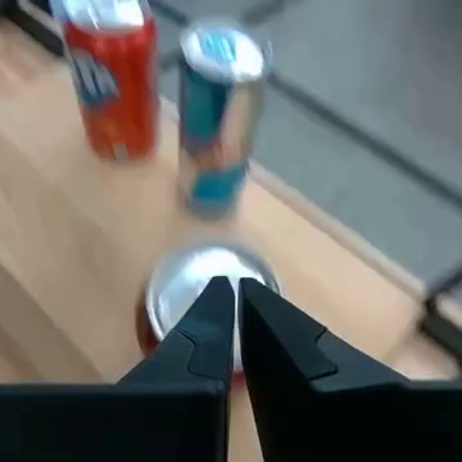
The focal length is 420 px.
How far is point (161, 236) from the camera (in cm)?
32.3
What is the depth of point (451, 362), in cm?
32.5
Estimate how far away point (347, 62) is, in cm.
195.5
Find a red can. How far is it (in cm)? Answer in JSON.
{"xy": [109, 25], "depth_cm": 26.7}
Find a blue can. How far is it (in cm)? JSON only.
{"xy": [226, 59], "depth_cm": 23.2}
